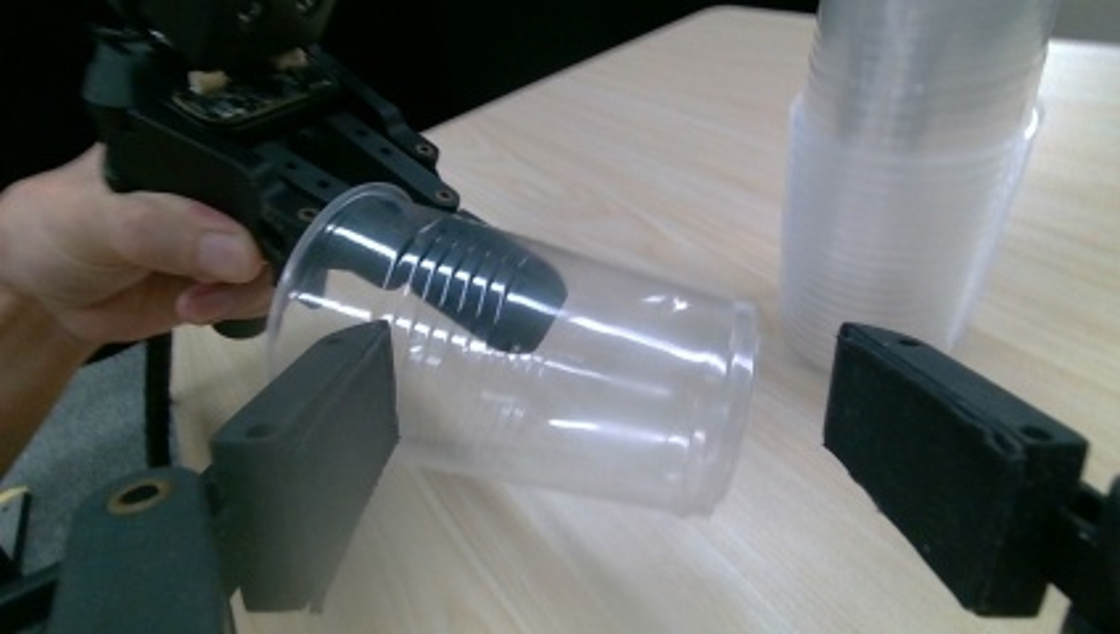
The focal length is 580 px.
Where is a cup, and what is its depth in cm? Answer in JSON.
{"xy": [574, 363], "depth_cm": 12.3}
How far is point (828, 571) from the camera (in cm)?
16.9
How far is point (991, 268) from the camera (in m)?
0.25
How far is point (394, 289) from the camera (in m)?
0.12
